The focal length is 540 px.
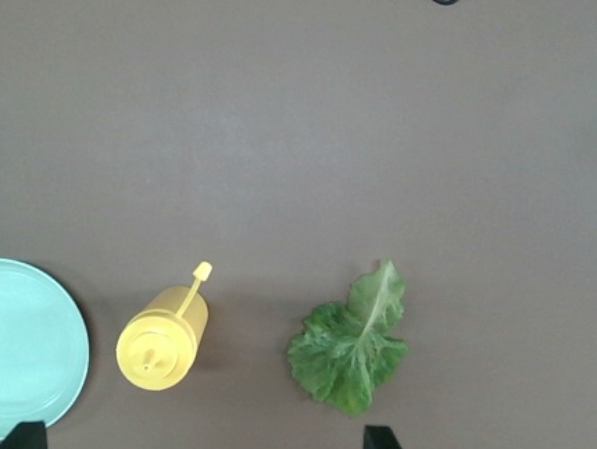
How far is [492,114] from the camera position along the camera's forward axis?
60.6 centimetres

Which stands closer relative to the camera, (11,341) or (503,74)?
(11,341)

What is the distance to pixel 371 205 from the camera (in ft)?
1.959

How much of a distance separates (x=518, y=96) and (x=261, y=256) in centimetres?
32.7

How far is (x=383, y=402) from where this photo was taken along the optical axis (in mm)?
607

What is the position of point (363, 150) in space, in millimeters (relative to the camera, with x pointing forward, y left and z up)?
(594, -68, 79)

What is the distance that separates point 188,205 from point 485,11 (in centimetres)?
38.0

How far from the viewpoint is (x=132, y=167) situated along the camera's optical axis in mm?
571

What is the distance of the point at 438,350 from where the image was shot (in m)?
0.610

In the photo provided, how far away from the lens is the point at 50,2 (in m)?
0.558

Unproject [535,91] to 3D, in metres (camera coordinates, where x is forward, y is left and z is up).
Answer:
(0.609, -0.254, 0.143)

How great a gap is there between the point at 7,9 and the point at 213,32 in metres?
0.223

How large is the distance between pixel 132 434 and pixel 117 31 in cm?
44.4

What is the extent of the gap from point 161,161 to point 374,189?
0.763 ft

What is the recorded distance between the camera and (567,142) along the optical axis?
61.4cm

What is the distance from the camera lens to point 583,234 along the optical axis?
0.620m

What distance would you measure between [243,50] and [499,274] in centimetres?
37.1

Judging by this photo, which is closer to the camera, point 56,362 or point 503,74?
point 56,362

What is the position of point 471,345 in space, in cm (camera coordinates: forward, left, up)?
(61.3, -19.1, -13.5)

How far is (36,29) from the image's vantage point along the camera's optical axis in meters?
0.557
